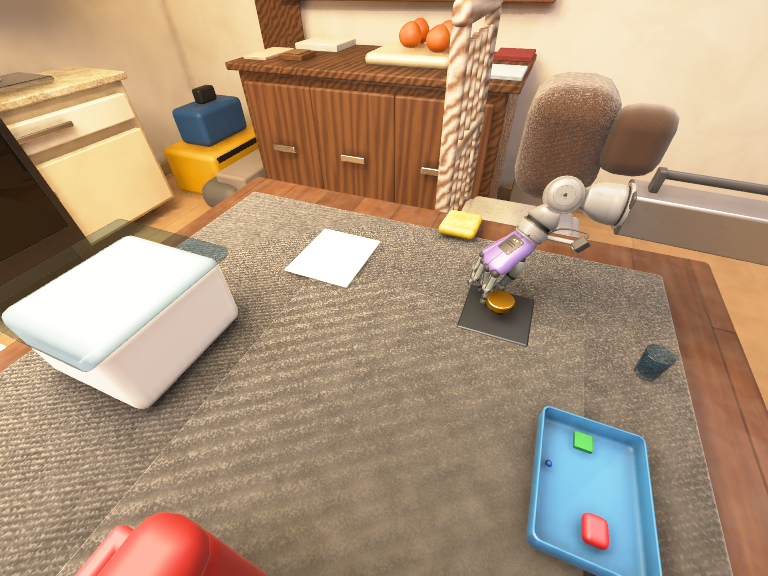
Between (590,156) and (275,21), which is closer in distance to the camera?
(590,156)

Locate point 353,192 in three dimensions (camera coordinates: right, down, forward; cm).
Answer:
(-19.5, -61.1, 225.7)

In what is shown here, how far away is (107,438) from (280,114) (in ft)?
6.57

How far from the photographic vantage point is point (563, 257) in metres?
0.88

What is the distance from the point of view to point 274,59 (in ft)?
6.74

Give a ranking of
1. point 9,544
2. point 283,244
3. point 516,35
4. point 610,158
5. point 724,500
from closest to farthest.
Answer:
1. point 9,544
2. point 724,500
3. point 283,244
4. point 610,158
5. point 516,35

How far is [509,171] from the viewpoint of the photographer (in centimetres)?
256.3

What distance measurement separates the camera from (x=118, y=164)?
7.124 ft

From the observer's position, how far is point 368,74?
1.76 m

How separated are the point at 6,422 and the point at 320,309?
21.76 inches

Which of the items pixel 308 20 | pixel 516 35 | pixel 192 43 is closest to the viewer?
pixel 516 35

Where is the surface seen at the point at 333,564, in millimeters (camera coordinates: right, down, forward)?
(-63, 344, 439)

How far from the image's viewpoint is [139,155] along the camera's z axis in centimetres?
227.4

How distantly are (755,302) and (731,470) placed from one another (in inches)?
76.90

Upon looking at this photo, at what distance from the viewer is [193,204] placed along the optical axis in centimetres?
271.8

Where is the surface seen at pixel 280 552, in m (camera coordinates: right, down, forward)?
(-0.132, 0.337, 0.449)

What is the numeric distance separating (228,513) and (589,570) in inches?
18.23

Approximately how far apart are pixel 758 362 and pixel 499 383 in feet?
5.79

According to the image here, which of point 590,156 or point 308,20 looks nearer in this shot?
point 590,156

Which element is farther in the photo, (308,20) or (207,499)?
(308,20)

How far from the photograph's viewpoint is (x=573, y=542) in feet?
1.47

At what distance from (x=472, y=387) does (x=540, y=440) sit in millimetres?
135

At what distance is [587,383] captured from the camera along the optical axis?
0.62m
